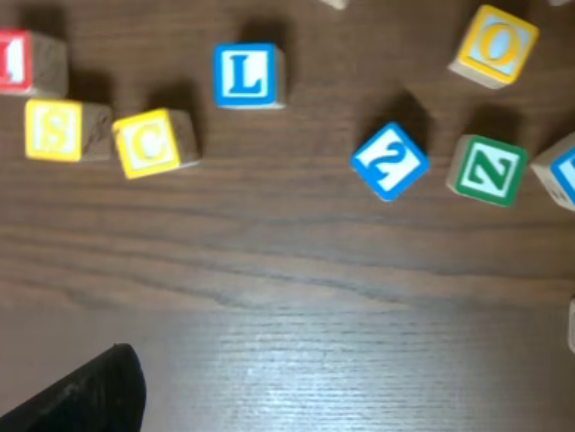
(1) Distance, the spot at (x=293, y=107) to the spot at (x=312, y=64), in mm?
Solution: Close to 26 millimetres.
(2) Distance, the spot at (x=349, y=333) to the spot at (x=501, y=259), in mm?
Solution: Close to 98 millimetres.
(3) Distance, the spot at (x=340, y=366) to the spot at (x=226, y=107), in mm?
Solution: Close to 163 millimetres.
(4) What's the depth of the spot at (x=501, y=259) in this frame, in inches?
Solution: The depth is 10.2 inches.
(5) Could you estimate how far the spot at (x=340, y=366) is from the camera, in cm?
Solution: It's about 28.8 centimetres away.
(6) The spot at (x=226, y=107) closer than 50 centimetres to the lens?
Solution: yes
